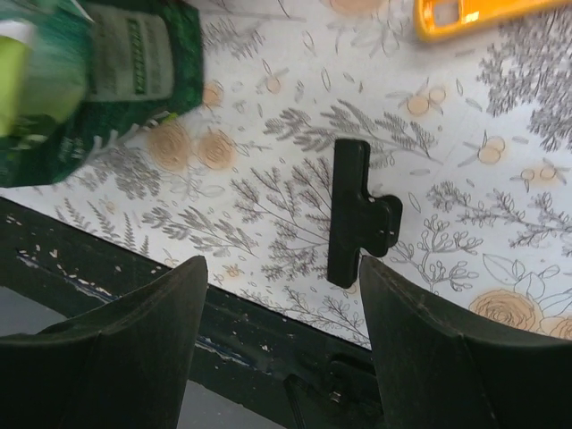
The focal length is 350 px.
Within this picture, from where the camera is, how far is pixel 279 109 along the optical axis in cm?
22.7

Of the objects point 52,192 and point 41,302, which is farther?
point 41,302

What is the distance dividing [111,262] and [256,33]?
253 mm

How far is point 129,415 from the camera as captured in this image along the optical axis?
3.05 inches

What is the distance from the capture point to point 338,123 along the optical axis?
0.217 metres

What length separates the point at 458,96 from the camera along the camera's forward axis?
0.189 metres

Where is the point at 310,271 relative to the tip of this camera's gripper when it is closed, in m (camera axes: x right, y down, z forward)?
(0.019, 0.020, 0.110)

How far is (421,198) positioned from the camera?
0.214 meters

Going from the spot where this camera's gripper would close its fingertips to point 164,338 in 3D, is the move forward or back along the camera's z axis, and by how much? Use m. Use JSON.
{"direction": "back", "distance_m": 0.052}

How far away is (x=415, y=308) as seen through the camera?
89 mm

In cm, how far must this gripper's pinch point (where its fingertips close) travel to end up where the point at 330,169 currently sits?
9.9

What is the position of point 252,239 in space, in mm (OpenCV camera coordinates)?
(-26, 16, 268)

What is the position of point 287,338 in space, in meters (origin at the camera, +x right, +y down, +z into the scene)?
(0.001, 0.100, 0.292)

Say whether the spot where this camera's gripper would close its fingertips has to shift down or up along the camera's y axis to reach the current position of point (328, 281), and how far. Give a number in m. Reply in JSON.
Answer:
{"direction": "down", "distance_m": 0.027}

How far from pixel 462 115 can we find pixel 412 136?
0.028 metres

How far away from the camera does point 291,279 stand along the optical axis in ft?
0.878

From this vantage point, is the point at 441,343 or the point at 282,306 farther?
the point at 282,306

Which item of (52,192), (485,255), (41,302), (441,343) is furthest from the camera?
(41,302)

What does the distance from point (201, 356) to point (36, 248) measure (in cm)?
22.1

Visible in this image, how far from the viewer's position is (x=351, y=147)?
0.691ft

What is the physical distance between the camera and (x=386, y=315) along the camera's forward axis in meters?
0.108

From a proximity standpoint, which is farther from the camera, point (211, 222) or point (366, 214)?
point (211, 222)

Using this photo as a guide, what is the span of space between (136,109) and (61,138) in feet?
0.144

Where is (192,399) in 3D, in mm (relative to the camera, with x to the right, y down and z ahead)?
(-98, 189, 364)

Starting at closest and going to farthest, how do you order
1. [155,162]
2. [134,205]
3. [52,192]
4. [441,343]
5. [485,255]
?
[441,343] < [485,255] < [155,162] < [134,205] < [52,192]

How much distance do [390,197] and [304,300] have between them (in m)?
0.106

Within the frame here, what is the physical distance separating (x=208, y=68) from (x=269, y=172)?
8.0 cm
